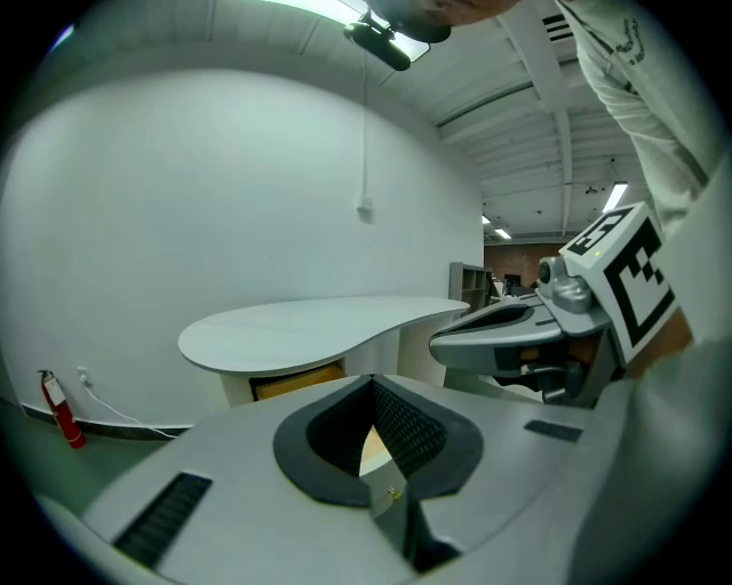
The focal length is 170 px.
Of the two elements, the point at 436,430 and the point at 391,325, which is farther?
the point at 391,325

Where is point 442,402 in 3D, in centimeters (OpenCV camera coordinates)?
(3.3, 4.9, 6.5)

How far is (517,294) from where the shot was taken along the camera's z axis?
10.242 ft

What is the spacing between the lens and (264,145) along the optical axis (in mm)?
651

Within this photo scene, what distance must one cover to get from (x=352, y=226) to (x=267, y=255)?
0.501 meters

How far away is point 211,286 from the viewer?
61.4cm

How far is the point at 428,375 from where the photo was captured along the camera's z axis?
2.803 ft

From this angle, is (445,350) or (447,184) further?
(447,184)

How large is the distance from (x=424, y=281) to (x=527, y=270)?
5.714 m

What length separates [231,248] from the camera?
651 millimetres

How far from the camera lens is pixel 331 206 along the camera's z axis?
0.892 m

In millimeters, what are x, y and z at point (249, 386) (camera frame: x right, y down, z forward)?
(-253, 208, 303)

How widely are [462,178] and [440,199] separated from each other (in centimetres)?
67.8

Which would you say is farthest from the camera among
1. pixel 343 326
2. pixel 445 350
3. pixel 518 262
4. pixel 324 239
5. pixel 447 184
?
pixel 518 262

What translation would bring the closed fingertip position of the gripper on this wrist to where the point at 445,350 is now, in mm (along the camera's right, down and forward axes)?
(54, -6, 16)

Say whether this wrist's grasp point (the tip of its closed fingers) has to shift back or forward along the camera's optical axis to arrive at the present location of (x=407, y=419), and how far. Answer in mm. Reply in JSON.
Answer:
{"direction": "back", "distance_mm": 42}

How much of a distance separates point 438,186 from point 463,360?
175.5 centimetres

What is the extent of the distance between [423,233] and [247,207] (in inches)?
47.68

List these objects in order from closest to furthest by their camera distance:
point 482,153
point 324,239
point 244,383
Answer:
point 244,383, point 324,239, point 482,153

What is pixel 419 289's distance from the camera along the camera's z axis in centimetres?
133.9

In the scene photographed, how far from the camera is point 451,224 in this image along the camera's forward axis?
1547 millimetres

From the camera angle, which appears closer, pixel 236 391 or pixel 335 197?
pixel 236 391

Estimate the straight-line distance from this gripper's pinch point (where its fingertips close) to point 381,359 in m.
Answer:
1.161

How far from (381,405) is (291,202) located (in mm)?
941

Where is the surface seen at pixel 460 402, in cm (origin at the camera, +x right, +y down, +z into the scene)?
(4.1, 4.9, 6.2)

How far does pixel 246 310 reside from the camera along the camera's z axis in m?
0.589

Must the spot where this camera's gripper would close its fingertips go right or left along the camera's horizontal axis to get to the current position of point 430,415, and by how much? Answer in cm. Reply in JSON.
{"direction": "right", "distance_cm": 1.7}
